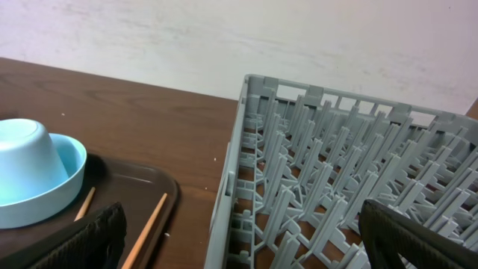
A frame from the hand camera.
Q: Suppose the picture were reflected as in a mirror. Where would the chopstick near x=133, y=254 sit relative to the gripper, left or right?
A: right
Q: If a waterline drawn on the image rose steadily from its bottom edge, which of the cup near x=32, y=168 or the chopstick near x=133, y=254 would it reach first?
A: the chopstick
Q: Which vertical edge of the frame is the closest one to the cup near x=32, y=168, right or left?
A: left
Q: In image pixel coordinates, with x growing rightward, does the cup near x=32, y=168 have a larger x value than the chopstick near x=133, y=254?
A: no
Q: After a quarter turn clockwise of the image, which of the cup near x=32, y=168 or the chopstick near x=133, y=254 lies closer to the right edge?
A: the cup
